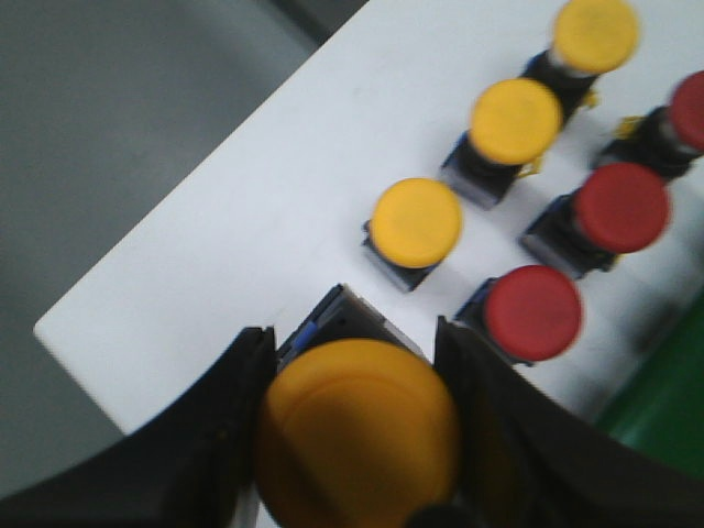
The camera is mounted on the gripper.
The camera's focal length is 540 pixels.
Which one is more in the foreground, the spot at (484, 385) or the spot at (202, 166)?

spot at (484, 385)

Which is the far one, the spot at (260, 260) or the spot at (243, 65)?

spot at (243, 65)

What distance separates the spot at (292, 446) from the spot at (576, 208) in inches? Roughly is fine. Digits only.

7

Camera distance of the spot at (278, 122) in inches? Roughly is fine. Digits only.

12

